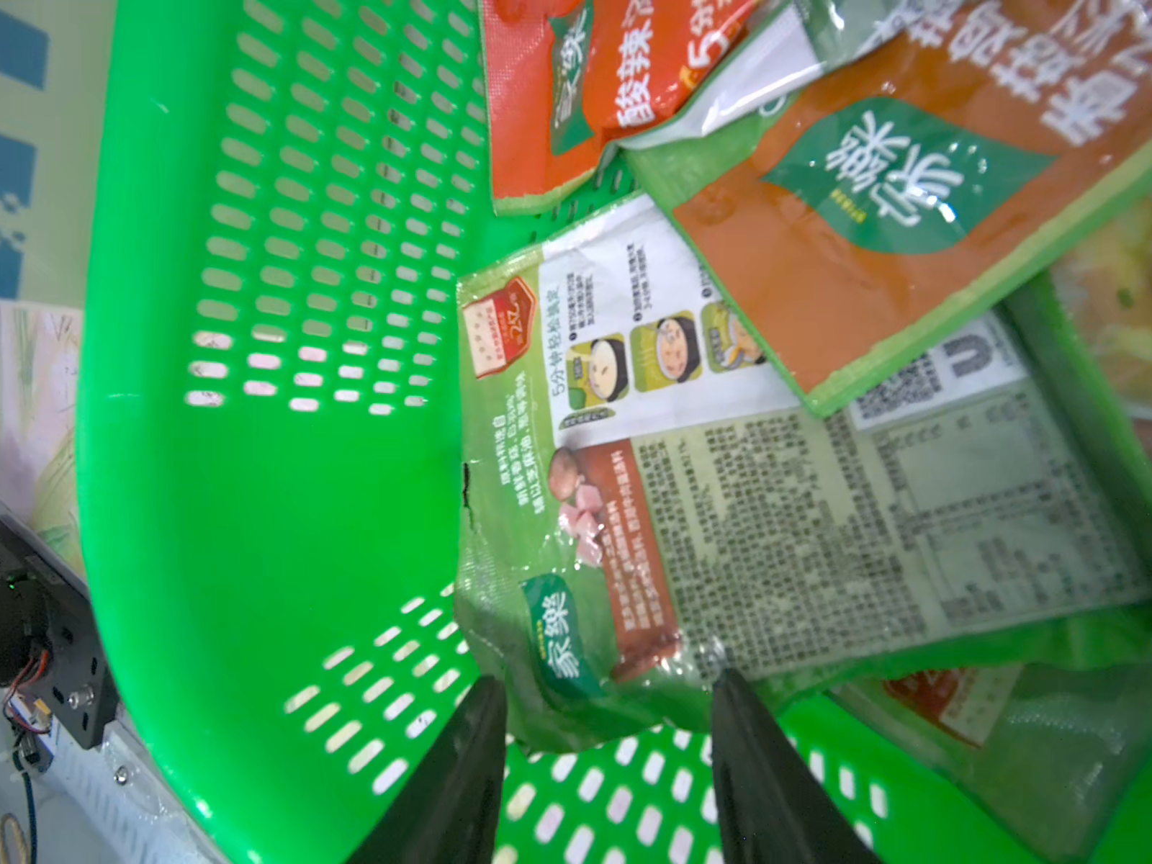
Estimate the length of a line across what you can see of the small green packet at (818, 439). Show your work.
Real size: about 13.5 cm
Endpoints: (466, 495), (1053, 402)
Size in pixels = sqrt((1053 - 466)^2 + (495 - 402)^2) = 594 px
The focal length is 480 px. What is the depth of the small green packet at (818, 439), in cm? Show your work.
Distance = focal length * real size / size in pixels = 480 * 13.5 / 594 = 10.9 cm
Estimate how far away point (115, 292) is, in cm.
10.3
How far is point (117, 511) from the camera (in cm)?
11.3
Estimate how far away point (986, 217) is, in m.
0.085
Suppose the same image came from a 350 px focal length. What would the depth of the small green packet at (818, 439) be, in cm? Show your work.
Distance = focal length * real size / size in pixels = 350 * 13.5 / 594 = 8.0 cm
